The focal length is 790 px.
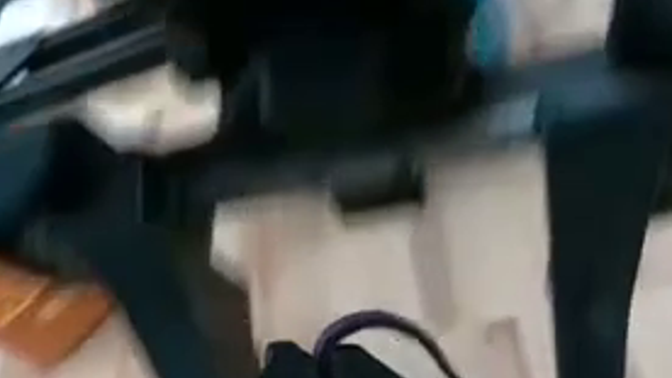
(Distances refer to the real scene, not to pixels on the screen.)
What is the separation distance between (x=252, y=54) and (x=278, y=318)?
28.0 centimetres

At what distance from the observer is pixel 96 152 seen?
0.17 metres

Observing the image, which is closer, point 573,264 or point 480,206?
point 573,264

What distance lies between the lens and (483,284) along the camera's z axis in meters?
0.40

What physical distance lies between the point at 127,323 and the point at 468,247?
278 mm

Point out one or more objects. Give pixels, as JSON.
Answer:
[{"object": "dark rubber band", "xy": [441, 359]}]

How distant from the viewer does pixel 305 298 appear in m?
0.42

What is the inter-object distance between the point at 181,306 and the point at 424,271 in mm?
267

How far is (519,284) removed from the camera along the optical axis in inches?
15.29

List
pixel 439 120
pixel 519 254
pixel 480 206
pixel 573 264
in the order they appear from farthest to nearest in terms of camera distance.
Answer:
1. pixel 480 206
2. pixel 519 254
3. pixel 439 120
4. pixel 573 264

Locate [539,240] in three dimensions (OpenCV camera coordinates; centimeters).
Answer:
(9.8, 2.6, 40.0)

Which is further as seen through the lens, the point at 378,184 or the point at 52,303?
the point at 52,303

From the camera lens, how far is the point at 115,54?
1.988ft

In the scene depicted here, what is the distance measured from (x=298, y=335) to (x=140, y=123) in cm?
23.3

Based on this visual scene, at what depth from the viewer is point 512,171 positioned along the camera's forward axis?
432mm

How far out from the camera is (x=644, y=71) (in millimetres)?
150

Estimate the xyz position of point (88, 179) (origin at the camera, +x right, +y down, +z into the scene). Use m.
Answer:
(-0.053, -0.002, 0.166)

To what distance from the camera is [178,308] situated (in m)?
0.15
